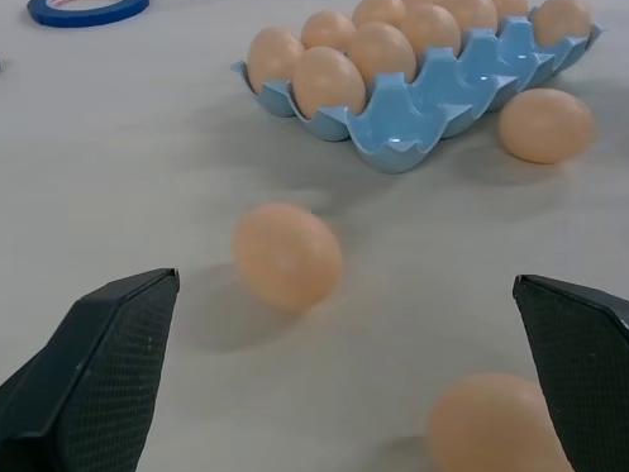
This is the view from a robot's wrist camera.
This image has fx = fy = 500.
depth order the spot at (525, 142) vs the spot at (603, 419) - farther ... the spot at (525, 142)
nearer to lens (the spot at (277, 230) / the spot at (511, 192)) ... the spot at (277, 230)
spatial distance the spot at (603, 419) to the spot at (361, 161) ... 225 mm
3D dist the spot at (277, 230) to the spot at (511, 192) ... 137 mm
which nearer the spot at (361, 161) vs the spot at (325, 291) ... the spot at (325, 291)
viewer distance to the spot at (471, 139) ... 299 mm
